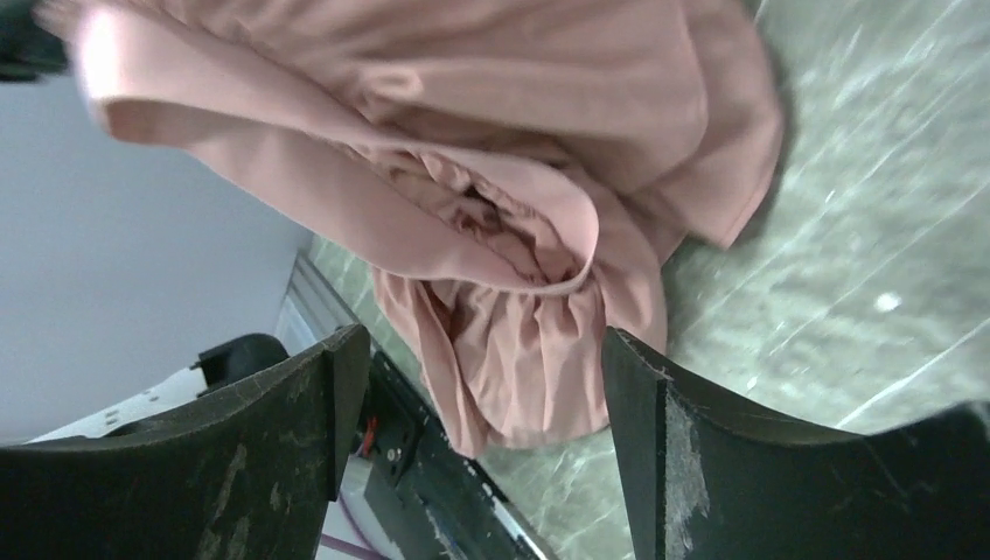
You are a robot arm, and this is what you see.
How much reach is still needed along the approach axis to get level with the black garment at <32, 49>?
5.4 in.
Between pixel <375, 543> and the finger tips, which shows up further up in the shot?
The finger tips.
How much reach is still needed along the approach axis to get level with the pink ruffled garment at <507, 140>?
5.3 in.
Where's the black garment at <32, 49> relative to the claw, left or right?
Left.
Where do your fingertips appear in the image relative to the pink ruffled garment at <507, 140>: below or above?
Below.
